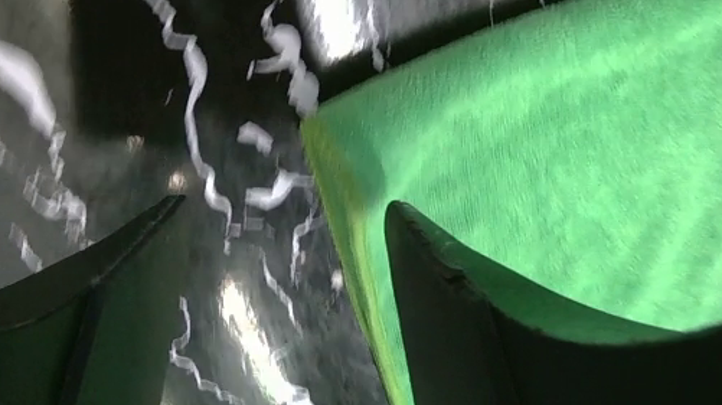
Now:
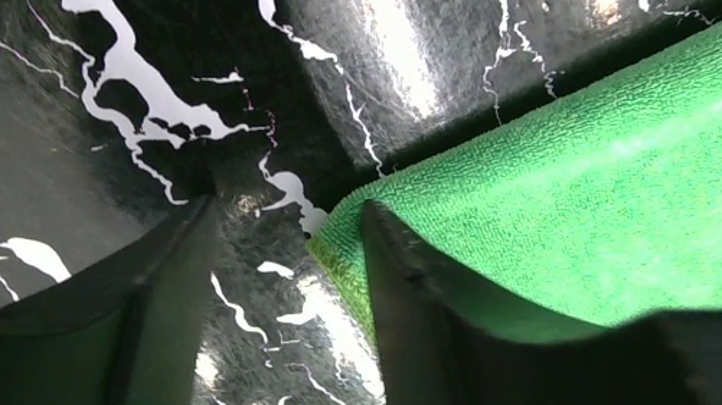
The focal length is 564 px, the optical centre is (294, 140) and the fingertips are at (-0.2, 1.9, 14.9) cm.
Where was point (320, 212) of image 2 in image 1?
[312, 78]
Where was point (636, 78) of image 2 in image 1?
out of view
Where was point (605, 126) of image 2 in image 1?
[594, 34]
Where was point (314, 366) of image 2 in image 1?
[271, 260]
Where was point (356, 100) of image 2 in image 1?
out of view
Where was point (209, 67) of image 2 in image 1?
out of view
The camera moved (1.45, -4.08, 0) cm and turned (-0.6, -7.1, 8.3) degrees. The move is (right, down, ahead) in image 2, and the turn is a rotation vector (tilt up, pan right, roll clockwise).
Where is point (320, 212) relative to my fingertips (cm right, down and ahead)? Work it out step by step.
Same point in image 1: (312, 78)
Lens distortion: small
Corrected for the turn = (312, 78) rotated by (0.6, 7.1, -8.3) degrees = (373, 64)
Shift in y = 64 - 212 = -148 px
Pixels from centre = 64 - 140 = -76 px
Depth = (focal length · move down - pixels from centre · move ahead) / shift = (564 · (-4.08) - (-76) · 0) / (-148) = (-2301.12 - 0) / (-148) = -2301.12 / (-148) = 15.5 cm
Right of the camera = (x - centre x) · depth / focal length = (320 - 294) · 15.5 / 564 = 0.7 cm
Down from the camera = (y - centre y) · depth / focal length = (212 - 140) · 15.5 / 564 = 2.0 cm
Offset = (right, down, depth) - fingertips = (0.7, 2.0, 15.5) - (-0.2, 1.9, 14.9) = (0.9, 0.1, 0.6) cm
Would the fingertips close on that exact spot? yes
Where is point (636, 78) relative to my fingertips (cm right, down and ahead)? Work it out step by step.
Same point in image 1: out of view, so can't triangulate
Depth by eye ≈ 14.0 cm
Right of the camera = (x - centre x) · depth / focal length = (636 - 294) · 14.0 / 564 = 8.5 cm
Down from the camera = (y - centre y) · depth / focal length = (78 - 140) · 14.0 / 564 = -1.5 cm
Offset = (right, down, depth) - fingertips = (8.5, -1.5, 14.0) - (-0.2, 1.9, 14.9) = (8.7, -3.4, -0.9) cm
Would the fingertips close on that exact spot? no
